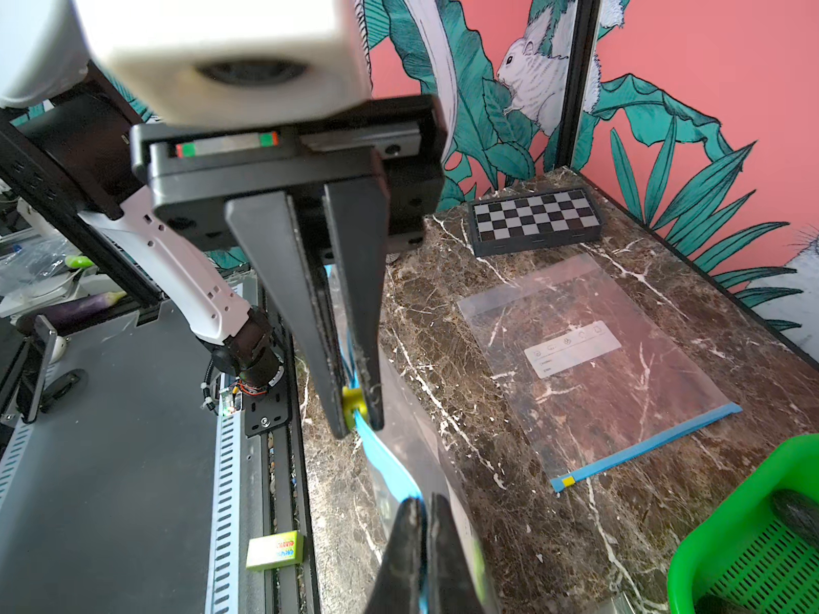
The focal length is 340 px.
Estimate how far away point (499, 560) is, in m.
0.396
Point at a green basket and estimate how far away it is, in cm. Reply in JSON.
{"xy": [739, 559], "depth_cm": 36.3}
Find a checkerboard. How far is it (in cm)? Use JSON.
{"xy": [538, 220], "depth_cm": 67.5}
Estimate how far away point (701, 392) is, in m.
0.472
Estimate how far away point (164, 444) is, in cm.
54.3
